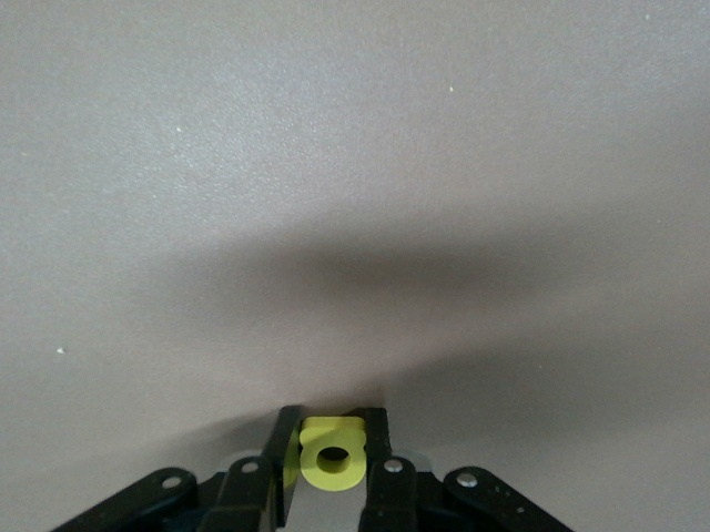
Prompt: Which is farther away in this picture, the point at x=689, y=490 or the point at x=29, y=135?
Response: the point at x=689, y=490

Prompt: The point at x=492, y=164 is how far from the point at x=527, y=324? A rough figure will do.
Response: 6 cm

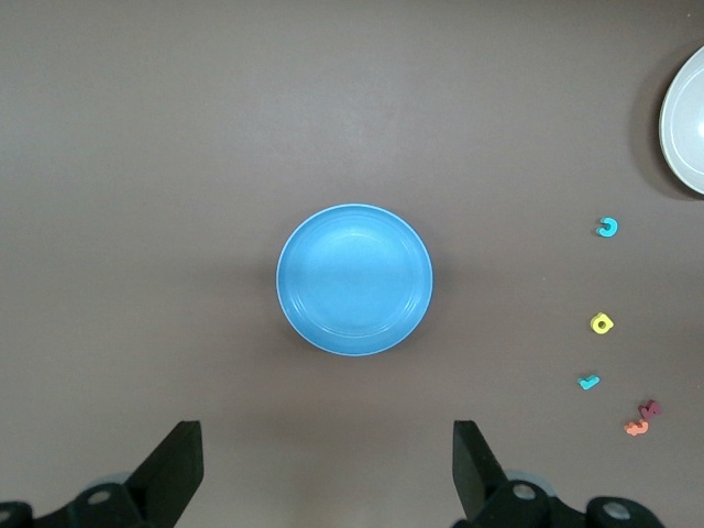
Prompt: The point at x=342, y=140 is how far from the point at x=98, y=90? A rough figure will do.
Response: 30 cm

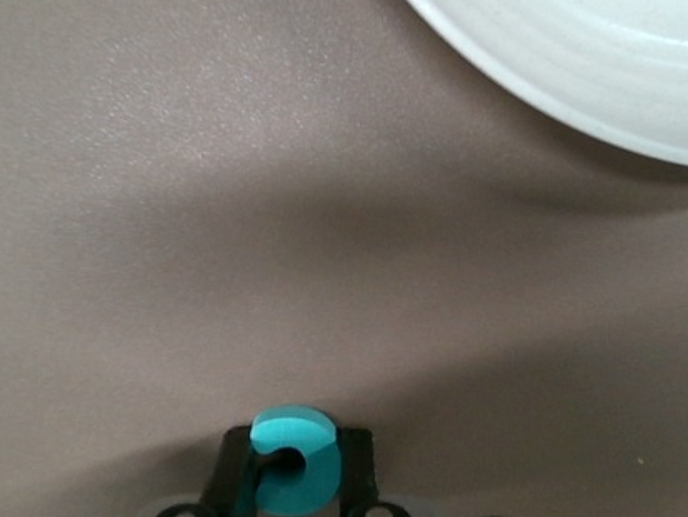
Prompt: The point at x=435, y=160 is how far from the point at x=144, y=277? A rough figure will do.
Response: 8 cm

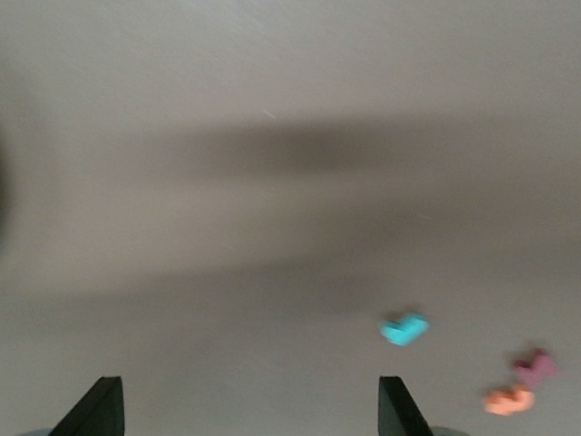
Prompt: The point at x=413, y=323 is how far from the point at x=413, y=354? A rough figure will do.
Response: 3 cm

